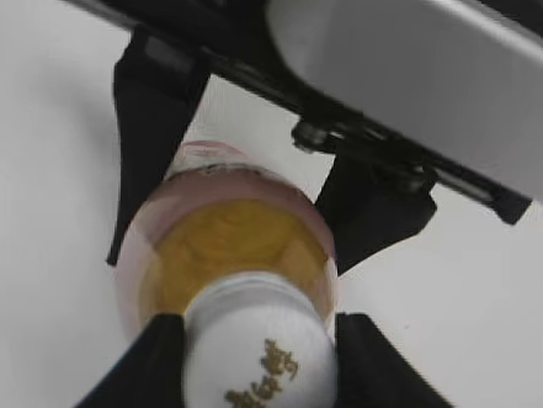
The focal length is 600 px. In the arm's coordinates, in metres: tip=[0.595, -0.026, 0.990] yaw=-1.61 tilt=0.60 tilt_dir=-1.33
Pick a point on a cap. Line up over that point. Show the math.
Cap: pixel (261, 377)
Spot straight below the gripper: (261, 364)
Error right in the picture ≈ -0.009 m
Error up in the picture ≈ 0.006 m (as if seen from straight overhead; perspective puts the point's pixel below the landing spot)
Picture right, in the arm's axes = (cos(yaw), sin(yaw)) = (cos(-1.61), sin(-1.61)) = (-0.039, -0.999)
Picture up, in the arm's axes = (-sin(yaw), cos(yaw)) = (0.999, -0.039)
Move = error right × picture right + error up × picture up = -0.009 × (-0.039, -0.999) + 0.006 × (0.999, -0.039) = (0.006, 0.009) m
New position = tip + move = (0.595, -0.026) + (0.006, 0.009) = (0.601, -0.017) m
Distance to move = √(0.006² + 0.009²) = 0.011 m
Already lined up (within 0.02 m)? 0.011 < 0.02, so yes
